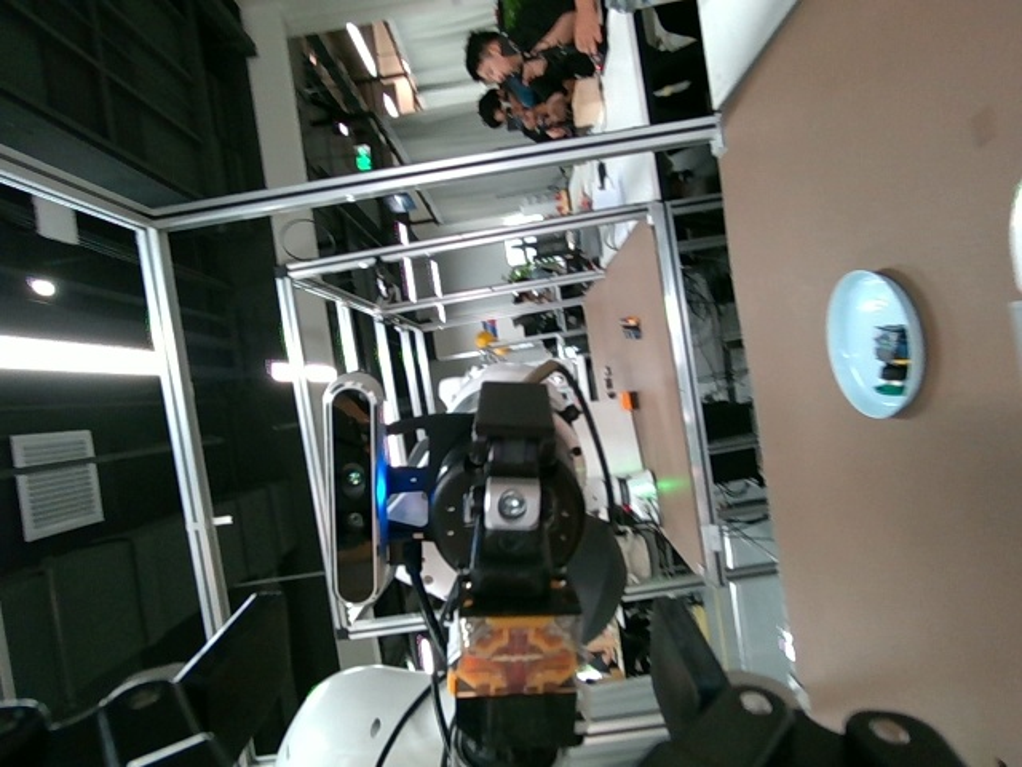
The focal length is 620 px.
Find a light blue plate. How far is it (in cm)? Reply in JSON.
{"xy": [874, 331], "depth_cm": 76.1}
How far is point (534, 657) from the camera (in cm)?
15.8
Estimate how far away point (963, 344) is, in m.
0.624
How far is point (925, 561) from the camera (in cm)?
74.3
